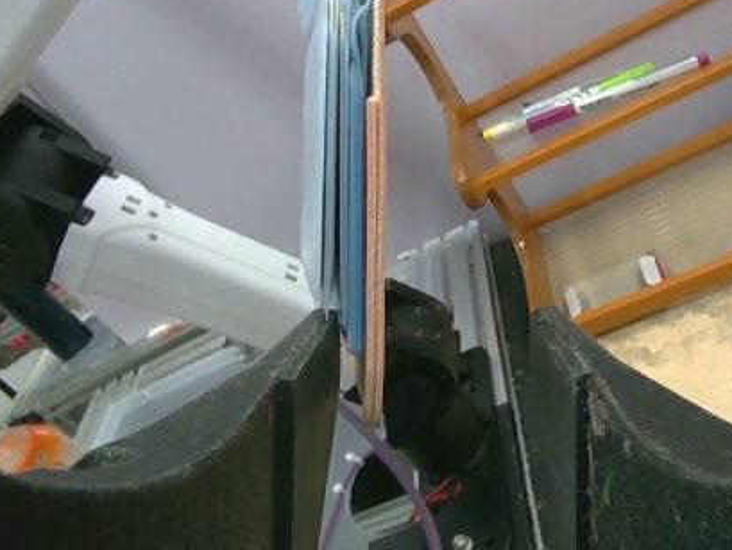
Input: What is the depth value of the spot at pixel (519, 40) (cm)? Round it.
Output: 63
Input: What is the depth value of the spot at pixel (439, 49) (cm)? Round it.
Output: 64
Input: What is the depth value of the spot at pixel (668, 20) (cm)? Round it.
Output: 55
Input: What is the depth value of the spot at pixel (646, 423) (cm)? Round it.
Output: 8
